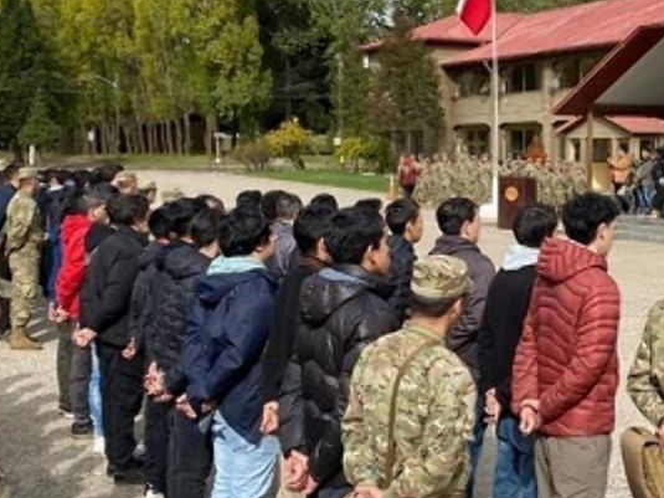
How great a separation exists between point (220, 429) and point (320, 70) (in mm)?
57216

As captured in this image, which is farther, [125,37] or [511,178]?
[125,37]

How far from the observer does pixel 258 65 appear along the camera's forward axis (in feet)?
185

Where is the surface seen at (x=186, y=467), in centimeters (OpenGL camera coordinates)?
(-72, -110, -580)

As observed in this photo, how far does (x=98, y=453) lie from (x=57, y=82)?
5664 centimetres

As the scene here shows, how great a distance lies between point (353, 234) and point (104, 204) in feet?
13.8

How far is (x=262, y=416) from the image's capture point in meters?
4.98

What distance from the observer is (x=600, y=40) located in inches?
1337

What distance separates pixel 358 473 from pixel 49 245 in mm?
8346

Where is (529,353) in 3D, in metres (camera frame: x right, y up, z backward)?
(0.82, -0.43, -4.64)

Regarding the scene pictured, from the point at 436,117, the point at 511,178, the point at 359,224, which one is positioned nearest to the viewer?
the point at 359,224

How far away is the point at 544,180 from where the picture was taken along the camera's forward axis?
25492 mm

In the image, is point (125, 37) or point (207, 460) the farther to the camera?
point (125, 37)

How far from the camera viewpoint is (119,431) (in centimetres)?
712

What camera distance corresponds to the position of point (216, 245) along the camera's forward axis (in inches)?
240

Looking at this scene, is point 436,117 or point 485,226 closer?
point 485,226

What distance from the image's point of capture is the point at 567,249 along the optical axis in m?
4.36

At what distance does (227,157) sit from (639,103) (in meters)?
33.8

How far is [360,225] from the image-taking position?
13.7ft

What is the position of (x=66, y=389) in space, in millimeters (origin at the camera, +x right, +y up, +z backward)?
(-1997, -1073, -8939)

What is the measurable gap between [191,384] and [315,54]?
2225 inches

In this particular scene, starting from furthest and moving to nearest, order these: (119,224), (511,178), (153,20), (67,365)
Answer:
(153,20), (511,178), (67,365), (119,224)

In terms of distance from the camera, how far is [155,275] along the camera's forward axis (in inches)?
250
